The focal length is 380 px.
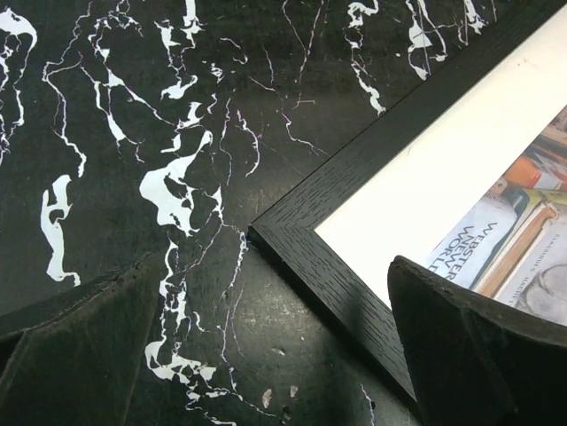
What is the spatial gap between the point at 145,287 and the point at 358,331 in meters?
0.094

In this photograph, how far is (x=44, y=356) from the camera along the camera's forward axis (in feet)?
0.248

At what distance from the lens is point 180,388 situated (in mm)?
158

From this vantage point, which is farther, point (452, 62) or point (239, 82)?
point (452, 62)

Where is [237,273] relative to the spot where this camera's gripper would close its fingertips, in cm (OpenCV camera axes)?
(-1.7, 0.9, 2.9)

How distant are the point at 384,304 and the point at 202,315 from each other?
0.273 ft

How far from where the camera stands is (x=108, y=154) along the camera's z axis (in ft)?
0.632

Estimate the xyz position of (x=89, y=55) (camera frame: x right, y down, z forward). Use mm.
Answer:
(-109, -88, 213)

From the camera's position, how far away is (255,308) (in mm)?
174

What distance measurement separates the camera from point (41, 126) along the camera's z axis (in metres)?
0.194

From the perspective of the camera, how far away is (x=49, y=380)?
3.03 inches

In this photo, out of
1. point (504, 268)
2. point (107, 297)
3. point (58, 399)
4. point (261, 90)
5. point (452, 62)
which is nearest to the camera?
point (58, 399)

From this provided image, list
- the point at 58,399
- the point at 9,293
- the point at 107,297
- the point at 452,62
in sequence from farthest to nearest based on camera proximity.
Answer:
1. the point at 452,62
2. the point at 9,293
3. the point at 107,297
4. the point at 58,399

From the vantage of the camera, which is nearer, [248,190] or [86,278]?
[86,278]

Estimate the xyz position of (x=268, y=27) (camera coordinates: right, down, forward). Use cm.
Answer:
(-0.9, -11.4, 23.6)

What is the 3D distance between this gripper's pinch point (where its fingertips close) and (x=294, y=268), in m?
0.028

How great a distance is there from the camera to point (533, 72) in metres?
0.244

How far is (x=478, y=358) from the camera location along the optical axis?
83 mm

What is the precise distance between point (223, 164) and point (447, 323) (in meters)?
0.135

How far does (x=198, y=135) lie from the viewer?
203mm

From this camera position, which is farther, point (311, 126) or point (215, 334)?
point (311, 126)

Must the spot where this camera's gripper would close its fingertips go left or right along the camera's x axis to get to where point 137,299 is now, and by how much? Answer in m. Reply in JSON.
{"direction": "left", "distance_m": 0.044}

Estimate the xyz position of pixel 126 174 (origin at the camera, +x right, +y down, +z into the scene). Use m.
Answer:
(-0.078, -0.019, 0.190)

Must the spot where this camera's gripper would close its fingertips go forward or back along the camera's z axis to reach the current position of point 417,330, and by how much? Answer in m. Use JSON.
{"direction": "back", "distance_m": 0.030}

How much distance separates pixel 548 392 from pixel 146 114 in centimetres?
20.1

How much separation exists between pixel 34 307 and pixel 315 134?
15.8 cm

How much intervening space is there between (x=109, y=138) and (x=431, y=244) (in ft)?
0.564
